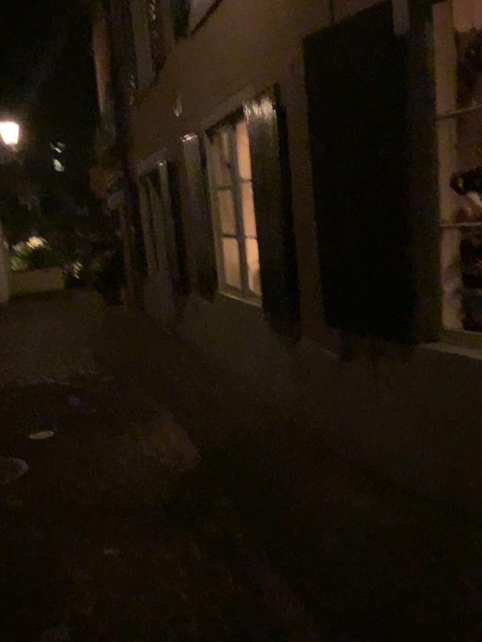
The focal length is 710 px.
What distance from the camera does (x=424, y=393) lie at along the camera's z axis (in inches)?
132

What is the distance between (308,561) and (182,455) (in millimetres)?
1716

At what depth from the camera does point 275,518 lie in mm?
3490

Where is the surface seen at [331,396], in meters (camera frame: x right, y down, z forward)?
(0.54, 0.45, 4.23)

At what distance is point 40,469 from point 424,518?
2572mm

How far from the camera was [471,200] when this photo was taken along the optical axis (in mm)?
3201

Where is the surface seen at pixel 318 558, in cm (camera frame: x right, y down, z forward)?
(34, 103, 304)

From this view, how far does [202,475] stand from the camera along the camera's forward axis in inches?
165

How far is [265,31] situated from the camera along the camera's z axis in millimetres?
4465

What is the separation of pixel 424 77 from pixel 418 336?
1.16 meters

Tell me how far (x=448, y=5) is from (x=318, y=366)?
2.07 m

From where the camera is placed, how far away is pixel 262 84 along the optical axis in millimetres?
4581

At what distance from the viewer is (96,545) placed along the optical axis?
341 centimetres

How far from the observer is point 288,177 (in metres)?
4.39

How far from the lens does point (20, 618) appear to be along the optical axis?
2837mm

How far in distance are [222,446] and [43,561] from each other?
1664 millimetres

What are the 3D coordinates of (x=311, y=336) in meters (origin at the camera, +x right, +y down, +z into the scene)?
(0.43, 0.09, 4.32)
